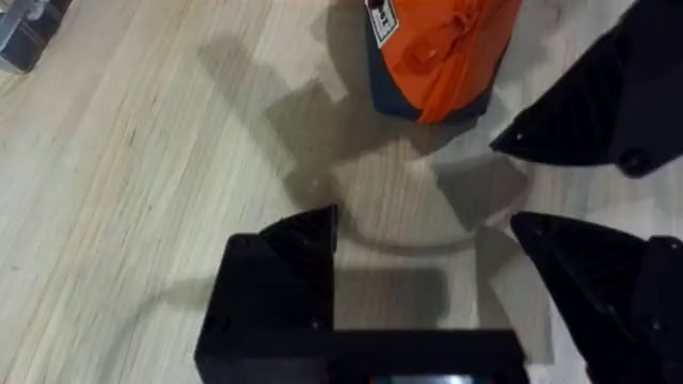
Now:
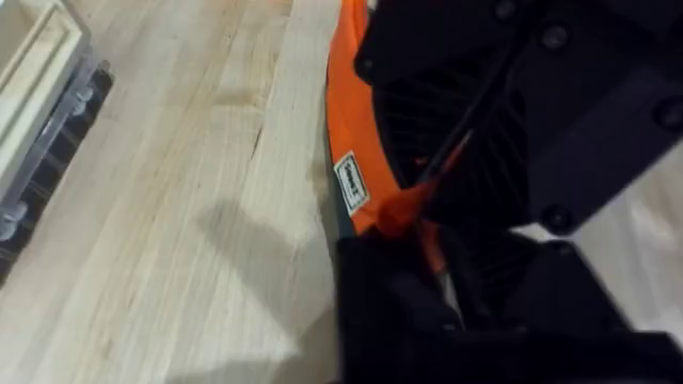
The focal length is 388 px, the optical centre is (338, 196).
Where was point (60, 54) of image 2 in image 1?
out of view
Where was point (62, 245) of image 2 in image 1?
[88, 40]
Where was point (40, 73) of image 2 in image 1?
out of view
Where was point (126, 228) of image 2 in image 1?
[151, 33]
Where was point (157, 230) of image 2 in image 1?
[181, 39]
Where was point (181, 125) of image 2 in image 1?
out of view
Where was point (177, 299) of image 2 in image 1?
[198, 103]
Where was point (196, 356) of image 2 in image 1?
[214, 155]
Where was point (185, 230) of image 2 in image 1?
[208, 42]
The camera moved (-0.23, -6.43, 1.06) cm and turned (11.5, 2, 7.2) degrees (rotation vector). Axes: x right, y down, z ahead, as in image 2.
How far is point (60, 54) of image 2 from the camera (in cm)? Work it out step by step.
Same point in image 1: out of view, so can't triangulate
Depth by eye ≈ 28.9 cm
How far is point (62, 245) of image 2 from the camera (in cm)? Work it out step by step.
Same point in image 1: (88, 40)
Lens distortion: small
Without the rotation = (88, 40) rotated by (-11.5, -2, -7.2) degrees = (69, 154)
Disparity in y = 154 - 245 = -91 px
Pixels from centre = 154 - 196 = -42 px
Depth = (focal length * move down - pixels from centre * move ahead) / disparity = (388 * (-6.43) - (-42) * 1.06) / (-91) = (-2494.84 - (-44.52)) / (-91) = -2450.32 / (-91) = 26.9 cm
